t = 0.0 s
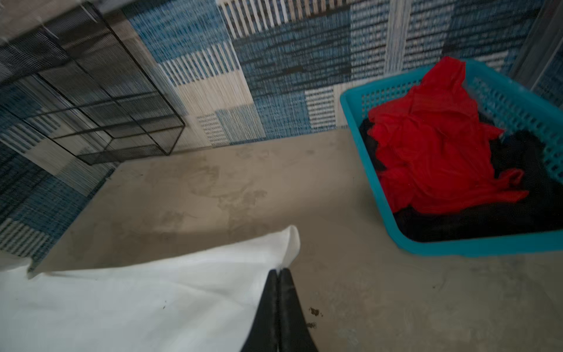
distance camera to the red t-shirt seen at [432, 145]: 31.5 cm.
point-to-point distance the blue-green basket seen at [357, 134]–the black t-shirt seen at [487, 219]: 19.7 cm.
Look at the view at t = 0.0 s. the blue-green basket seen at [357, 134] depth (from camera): 34.7 cm.
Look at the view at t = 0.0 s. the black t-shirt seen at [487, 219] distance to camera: 24.5 cm.
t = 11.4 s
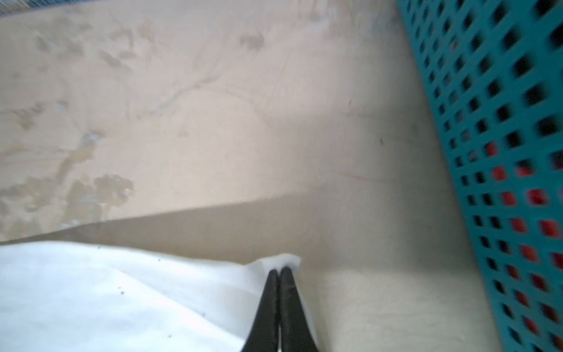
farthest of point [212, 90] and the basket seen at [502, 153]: Point [212, 90].
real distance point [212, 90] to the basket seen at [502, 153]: 18.2 cm.
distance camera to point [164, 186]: 15.7 cm.
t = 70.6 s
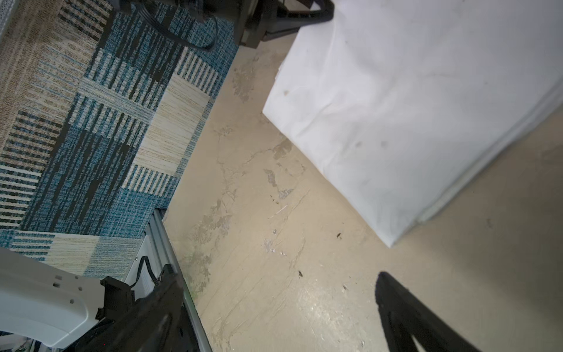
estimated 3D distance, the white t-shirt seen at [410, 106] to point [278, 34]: 14.8 cm.
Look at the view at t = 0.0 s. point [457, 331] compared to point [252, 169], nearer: Point [457, 331].
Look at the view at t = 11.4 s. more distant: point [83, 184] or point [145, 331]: Point [83, 184].
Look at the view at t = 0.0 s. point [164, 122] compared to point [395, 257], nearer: Point [395, 257].
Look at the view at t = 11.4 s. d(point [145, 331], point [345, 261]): 14.4 cm.
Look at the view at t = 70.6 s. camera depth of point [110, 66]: 44.0 cm.
